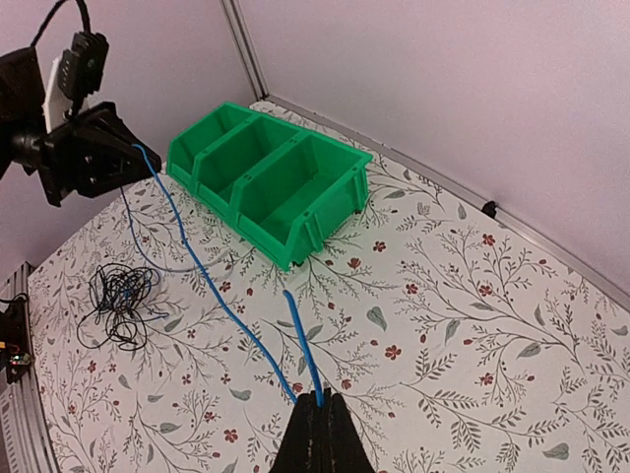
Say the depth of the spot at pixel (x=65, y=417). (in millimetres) roughly 349 mm
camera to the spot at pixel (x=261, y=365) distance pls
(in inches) roughly 14.3 in
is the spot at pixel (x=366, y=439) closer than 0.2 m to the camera no
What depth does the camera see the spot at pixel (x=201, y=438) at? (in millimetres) roughly 317 mm
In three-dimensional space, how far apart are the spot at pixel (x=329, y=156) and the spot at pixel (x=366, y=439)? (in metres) roughly 0.373 m
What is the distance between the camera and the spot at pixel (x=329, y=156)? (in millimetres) roughly 481 mm
